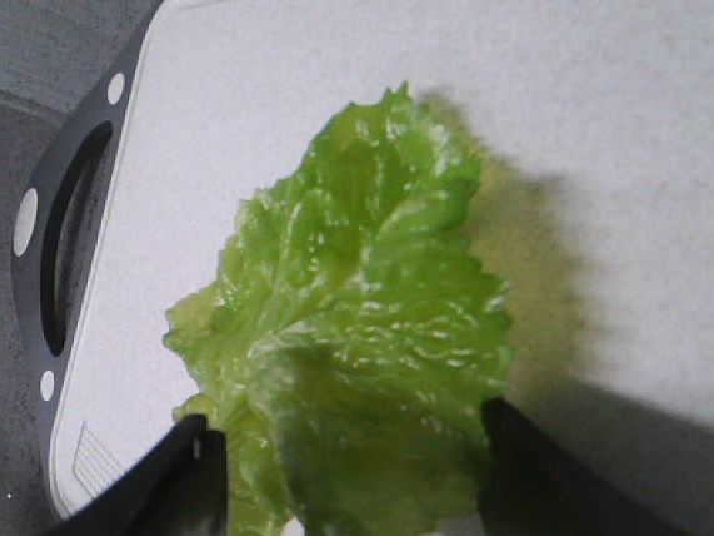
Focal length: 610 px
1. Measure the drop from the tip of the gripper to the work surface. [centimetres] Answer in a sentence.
The fingertips are 3.0 cm off the work surface.
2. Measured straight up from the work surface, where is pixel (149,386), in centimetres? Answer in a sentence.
Measured up from the work surface, pixel (149,386) is at 0.0 cm.
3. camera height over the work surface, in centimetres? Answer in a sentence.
The lens's height over the work surface is 11.7 cm.
